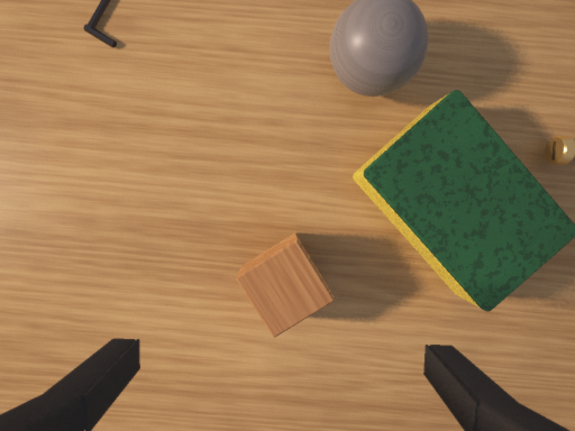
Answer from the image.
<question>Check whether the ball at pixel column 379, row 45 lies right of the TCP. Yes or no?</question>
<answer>yes</answer>
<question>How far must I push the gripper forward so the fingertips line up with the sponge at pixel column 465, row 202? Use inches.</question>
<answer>approx. 3.9 in</answer>
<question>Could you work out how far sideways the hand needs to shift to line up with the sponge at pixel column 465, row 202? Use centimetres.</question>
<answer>10.6 cm right</answer>
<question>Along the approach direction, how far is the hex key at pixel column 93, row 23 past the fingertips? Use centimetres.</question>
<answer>approx. 13.5 cm</answer>
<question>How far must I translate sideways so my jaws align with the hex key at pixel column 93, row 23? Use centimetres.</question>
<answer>12.5 cm left</answer>
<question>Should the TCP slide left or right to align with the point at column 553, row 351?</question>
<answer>right</answer>
